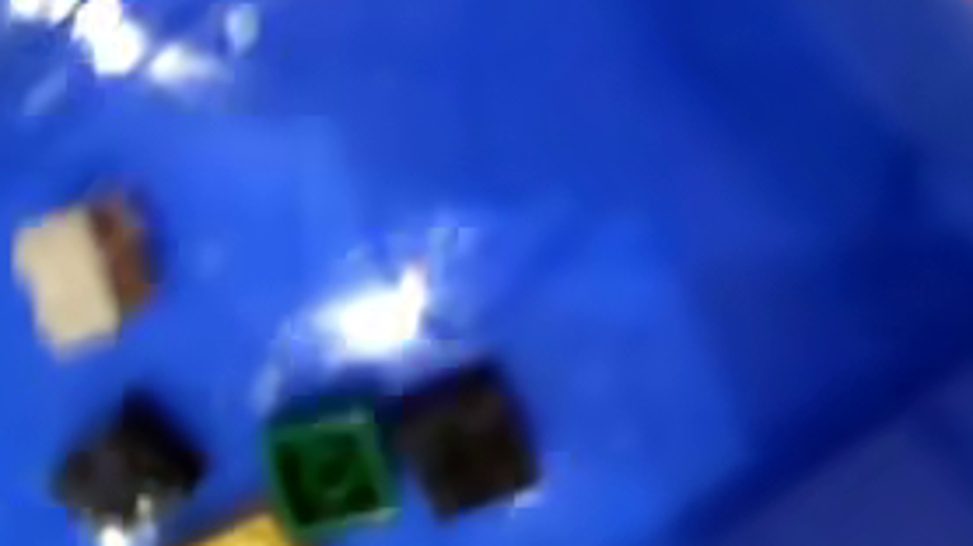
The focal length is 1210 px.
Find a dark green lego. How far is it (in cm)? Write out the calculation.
Pixel: (330, 467)
Edges: (318, 410), (342, 531)
Apparent span = √((342 - 318)² + (531 - 410)²) = 123 px
Physical span ≈ 1.8 cm
Distance = focal length · physical span / apparent span = 1210 · 1.8 / 123 = 17.7 cm
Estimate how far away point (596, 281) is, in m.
0.167
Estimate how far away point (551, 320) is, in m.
0.169
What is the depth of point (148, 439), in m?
0.175
